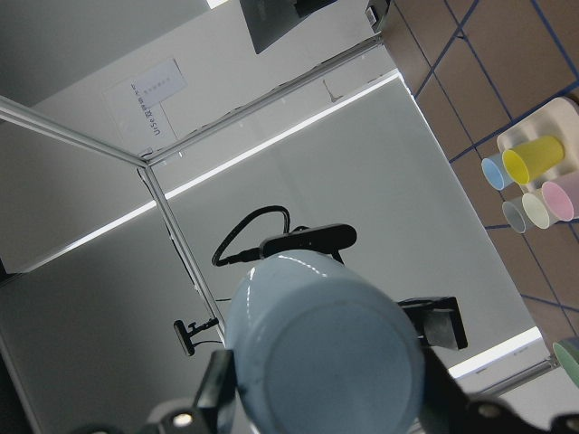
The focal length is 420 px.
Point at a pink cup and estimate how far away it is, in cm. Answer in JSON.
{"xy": [562, 190], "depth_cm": 70.1}
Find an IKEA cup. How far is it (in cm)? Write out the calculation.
Location: (526, 162)
Endpoints: (526, 142), (542, 173)
Span in pixels = √((542 - 526)² + (173 - 142)²) = 35 px
Actual span ≈ 6.5 cm
Distance = focal length · actual span / span in pixels = 420 · 6.5 / 35 = 78.0 cm
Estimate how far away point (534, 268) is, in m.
1.154
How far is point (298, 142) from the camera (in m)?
2.610
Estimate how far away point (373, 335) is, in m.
0.133
